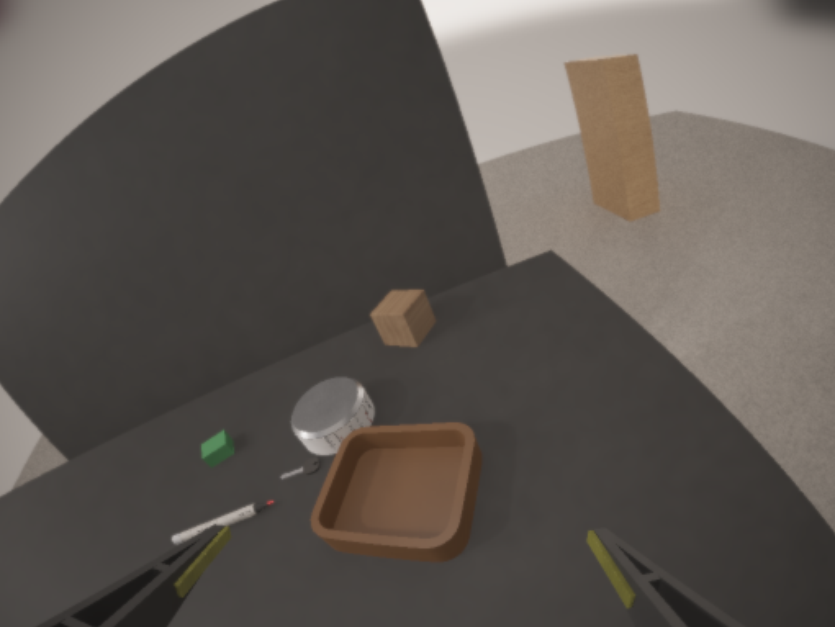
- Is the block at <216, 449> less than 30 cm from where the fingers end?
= no
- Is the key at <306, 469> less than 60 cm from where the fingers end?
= yes
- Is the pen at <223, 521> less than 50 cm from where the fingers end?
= yes
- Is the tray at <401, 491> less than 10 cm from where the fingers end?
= no
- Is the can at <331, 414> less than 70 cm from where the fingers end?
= yes
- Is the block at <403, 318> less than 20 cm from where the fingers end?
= no
